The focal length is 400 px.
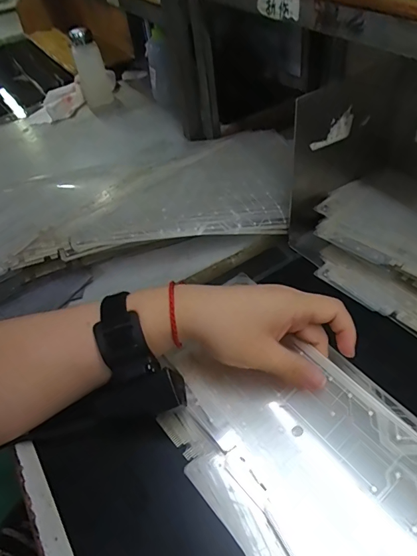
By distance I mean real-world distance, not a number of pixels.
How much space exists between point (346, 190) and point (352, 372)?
0.229m

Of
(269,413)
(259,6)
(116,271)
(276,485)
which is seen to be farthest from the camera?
(116,271)

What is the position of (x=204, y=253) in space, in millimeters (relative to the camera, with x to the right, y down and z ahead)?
(-5, -30, 492)

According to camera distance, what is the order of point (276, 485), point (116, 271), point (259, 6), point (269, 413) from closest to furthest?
point (276, 485)
point (269, 413)
point (259, 6)
point (116, 271)

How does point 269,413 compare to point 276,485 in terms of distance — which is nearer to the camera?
point 276,485

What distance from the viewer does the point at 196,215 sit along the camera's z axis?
0.456m

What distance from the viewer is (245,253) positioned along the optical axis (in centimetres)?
49.3

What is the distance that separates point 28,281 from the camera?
0.443 m

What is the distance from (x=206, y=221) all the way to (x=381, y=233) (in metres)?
0.186

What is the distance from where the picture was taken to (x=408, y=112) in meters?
0.500

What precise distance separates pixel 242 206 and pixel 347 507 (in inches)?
12.39

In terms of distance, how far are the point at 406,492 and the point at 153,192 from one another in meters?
0.377

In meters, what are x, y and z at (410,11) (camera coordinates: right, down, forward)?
(0.138, -0.182, 0.276)

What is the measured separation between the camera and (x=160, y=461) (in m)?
0.319

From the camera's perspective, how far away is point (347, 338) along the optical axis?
0.326 m

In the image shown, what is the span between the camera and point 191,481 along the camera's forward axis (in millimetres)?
311

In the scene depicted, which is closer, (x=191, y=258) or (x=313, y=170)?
(x=313, y=170)

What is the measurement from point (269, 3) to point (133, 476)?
440 mm

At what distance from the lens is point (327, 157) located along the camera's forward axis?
1.439ft

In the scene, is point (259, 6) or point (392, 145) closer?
point (259, 6)

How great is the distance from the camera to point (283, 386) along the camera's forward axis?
0.337 meters

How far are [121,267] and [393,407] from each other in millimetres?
314

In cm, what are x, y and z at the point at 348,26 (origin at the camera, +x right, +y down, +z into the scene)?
(11.3, -20.2, 32.6)
